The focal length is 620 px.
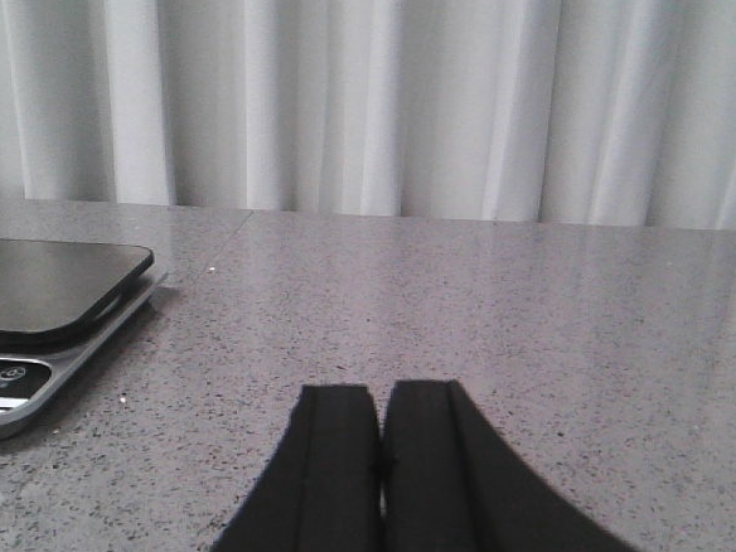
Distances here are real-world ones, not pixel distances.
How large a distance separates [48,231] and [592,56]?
1.920ft

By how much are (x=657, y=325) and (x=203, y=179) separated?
0.509m

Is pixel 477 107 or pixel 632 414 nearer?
pixel 632 414

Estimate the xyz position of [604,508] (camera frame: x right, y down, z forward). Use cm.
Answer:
(10.1, 9.9, 27.0)

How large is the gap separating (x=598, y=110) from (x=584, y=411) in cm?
45.2

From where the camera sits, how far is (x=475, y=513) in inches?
2.95

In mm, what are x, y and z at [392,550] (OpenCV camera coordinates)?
(3, 31, 73)

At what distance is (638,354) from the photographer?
16.14 inches

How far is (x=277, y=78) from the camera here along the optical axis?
0.671m

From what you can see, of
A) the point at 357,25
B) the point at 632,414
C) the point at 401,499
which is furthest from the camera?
the point at 357,25

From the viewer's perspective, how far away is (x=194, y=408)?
0.323 metres

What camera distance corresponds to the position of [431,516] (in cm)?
7.6

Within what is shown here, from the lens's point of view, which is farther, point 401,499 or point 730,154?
point 730,154

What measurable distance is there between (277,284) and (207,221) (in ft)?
0.651

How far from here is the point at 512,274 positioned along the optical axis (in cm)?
54.8

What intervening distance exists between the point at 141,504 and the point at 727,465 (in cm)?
26.9

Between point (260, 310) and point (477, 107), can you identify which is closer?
point (260, 310)

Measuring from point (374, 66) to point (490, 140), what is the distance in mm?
154

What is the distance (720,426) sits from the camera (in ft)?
1.099

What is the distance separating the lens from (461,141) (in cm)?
70.4

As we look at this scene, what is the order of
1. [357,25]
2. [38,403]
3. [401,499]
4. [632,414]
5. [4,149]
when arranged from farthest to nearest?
1. [4,149]
2. [357,25]
3. [632,414]
4. [38,403]
5. [401,499]

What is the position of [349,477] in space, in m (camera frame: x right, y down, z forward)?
(-0.002, 0.026, 0.081)

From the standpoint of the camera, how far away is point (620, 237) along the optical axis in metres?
0.676
